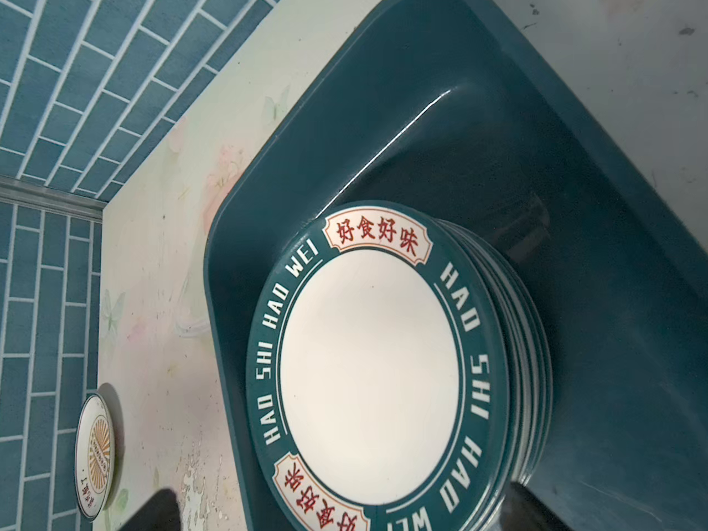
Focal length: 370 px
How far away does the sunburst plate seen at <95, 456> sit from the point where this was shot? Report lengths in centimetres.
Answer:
58.1 cm
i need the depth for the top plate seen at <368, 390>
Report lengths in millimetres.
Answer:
211 mm
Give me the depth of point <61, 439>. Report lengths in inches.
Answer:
24.2 in
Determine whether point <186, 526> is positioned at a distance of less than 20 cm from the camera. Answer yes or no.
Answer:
no
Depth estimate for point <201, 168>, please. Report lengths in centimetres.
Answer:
48.0 cm
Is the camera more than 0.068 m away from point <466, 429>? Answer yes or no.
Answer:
yes
